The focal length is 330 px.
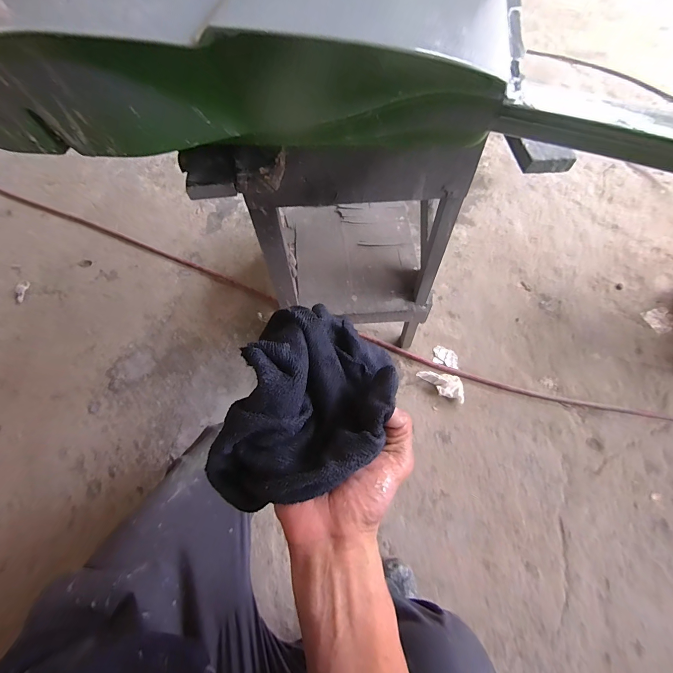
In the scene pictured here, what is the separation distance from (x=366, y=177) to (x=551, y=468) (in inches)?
31.89

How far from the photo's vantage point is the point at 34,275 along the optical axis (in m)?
1.127

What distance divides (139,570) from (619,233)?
158.8cm

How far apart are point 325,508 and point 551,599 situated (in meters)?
0.792

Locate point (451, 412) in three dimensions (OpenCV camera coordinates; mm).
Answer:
(308, 203, 873)

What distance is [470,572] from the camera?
71.4 centimetres

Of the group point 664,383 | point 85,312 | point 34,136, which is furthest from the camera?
point 85,312

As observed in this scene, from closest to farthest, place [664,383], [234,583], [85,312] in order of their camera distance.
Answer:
[234,583] < [664,383] < [85,312]

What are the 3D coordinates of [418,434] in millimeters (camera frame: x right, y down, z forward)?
(212, 255, 850)

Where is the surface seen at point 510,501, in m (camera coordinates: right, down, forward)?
(0.410, 0.389, 0.772)

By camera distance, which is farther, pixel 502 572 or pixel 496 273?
pixel 496 273

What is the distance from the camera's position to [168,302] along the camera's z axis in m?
1.055

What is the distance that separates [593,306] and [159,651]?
1263 millimetres

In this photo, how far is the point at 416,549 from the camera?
2.423 ft

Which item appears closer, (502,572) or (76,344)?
(502,572)

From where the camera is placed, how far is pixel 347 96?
0.726ft

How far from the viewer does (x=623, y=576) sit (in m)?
0.717

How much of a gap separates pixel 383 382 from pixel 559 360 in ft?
3.034

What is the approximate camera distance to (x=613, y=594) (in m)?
0.701

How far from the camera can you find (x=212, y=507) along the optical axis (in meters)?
0.518

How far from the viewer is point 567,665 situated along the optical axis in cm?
64.5

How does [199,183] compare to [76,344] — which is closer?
[199,183]

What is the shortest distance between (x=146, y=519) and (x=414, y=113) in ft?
2.045
